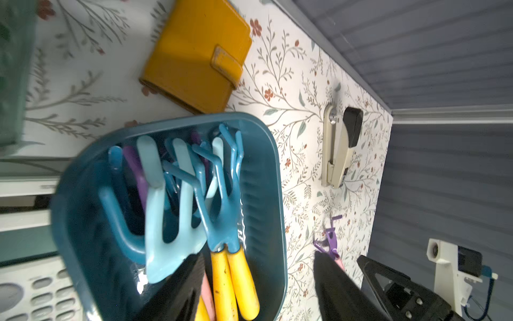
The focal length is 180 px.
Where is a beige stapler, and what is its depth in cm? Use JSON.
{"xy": [335, 163], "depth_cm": 34.3}
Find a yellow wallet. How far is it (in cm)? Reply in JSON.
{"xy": [193, 69], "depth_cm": 16.5}
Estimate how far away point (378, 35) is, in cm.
31.9
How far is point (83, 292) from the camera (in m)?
0.099
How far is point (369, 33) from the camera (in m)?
0.318
